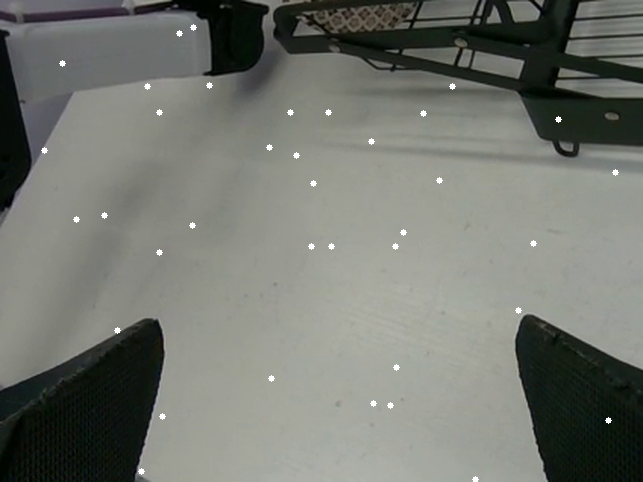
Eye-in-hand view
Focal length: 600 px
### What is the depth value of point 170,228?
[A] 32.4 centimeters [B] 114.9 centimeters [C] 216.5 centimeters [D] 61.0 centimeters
D

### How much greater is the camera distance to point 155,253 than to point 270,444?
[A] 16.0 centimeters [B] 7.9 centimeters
A

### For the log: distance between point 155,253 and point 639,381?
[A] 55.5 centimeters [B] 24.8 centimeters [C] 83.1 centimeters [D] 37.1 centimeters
A

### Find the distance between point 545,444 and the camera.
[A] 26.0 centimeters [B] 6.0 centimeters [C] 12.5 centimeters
C

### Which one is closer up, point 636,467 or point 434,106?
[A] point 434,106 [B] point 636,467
B

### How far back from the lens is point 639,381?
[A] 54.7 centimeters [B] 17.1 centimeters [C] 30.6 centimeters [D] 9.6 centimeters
D

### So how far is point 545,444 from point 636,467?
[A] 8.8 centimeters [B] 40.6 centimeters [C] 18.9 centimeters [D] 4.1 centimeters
D

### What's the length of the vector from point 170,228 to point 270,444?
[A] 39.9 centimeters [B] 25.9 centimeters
B

